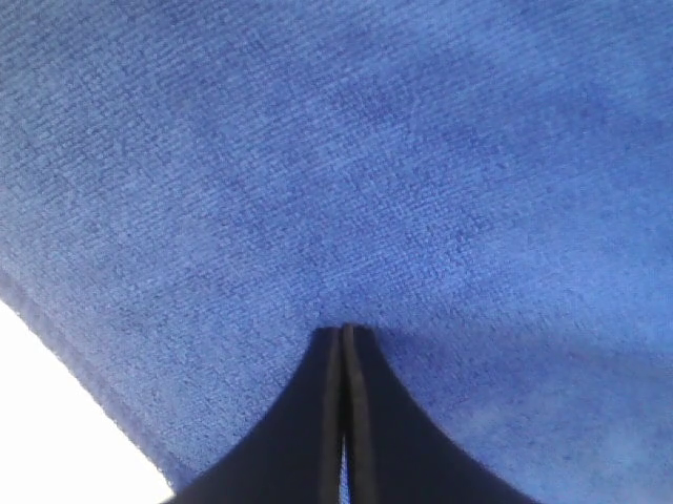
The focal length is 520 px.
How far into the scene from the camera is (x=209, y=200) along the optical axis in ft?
0.347

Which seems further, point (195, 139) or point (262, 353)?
point (262, 353)

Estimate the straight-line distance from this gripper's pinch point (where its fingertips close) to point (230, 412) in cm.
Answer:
3.1

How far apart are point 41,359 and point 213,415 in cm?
4.3

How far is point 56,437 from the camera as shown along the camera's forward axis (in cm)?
13.4

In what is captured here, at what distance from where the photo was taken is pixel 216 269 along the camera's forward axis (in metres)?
0.112

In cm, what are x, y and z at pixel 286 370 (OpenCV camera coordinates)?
(-1.1, 3.4, 12.3)

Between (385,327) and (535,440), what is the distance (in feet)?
0.167

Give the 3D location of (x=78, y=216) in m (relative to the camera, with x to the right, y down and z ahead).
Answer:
(-0.053, -0.002, 0.107)

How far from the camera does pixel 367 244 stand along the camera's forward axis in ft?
0.358

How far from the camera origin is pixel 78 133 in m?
0.101

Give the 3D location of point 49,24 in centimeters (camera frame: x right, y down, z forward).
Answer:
(-5.0, -3.6, 9.3)

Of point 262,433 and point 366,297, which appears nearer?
point 262,433

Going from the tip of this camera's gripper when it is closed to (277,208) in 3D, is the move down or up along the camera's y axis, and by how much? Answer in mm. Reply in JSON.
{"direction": "up", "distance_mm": 36}

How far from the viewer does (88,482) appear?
0.460 feet

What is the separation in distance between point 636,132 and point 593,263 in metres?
0.028

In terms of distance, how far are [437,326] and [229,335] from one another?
0.048m

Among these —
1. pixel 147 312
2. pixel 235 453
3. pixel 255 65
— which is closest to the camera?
pixel 235 453

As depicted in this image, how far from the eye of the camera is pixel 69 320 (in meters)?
0.118

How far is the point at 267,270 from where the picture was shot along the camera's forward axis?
0.112m

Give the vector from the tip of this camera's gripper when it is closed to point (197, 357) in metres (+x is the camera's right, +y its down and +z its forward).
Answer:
(-0.034, -0.002, 0.002)

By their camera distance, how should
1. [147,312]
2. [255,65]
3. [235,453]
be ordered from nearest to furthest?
1. [235,453]
2. [255,65]
3. [147,312]

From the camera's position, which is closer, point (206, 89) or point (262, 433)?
point (262, 433)

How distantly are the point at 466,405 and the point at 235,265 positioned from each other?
2.59 inches

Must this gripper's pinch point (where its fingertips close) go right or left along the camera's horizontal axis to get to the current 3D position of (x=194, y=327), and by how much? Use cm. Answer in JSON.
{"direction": "left", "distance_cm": 3.4}

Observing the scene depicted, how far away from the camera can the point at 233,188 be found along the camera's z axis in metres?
0.105

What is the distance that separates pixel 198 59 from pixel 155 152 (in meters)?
0.020
